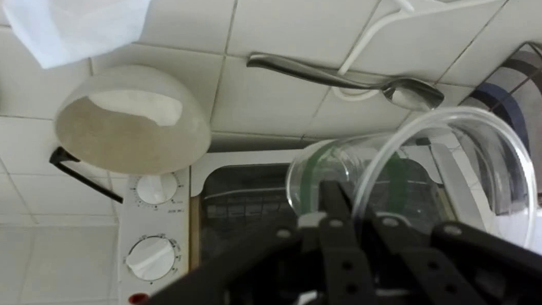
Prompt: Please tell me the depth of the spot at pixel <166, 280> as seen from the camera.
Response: 339mm.

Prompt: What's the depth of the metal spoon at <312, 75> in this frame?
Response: 355mm.

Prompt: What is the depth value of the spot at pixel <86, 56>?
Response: 276mm.

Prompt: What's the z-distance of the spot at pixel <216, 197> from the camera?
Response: 405mm.

